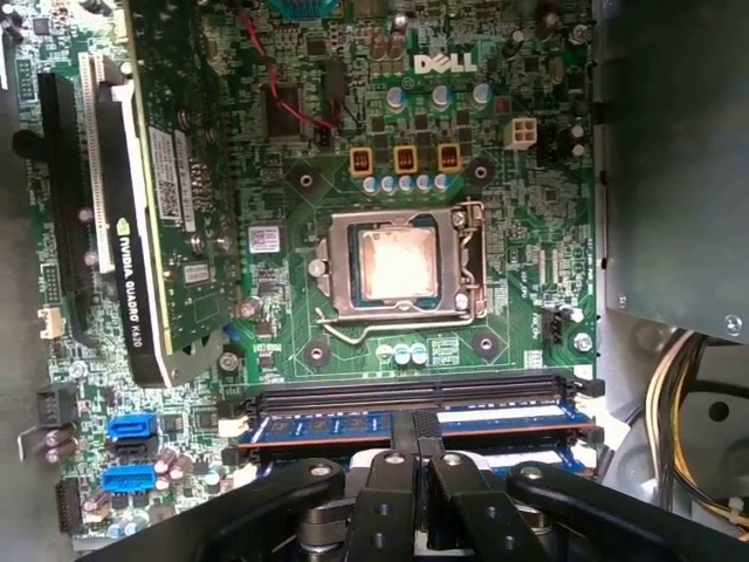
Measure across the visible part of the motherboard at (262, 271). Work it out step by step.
True size ≈ 24.3 cm
Edge pixels: (38, 274), (593, 268)
Apparent size = √((593 − 38)² + (274 − 268)²) = 555 px
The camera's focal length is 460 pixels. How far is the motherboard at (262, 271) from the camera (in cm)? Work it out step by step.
Depth = focal length × true size / apparent size = 460 × 24.3 / 555 = 20.1 cm
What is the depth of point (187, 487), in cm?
20.9
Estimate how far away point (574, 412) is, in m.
0.186
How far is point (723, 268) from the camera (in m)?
0.141
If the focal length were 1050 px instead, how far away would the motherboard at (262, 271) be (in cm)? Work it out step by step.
Depth = focal length × true size / apparent size = 1050 × 24.3 / 555 = 46.0 cm
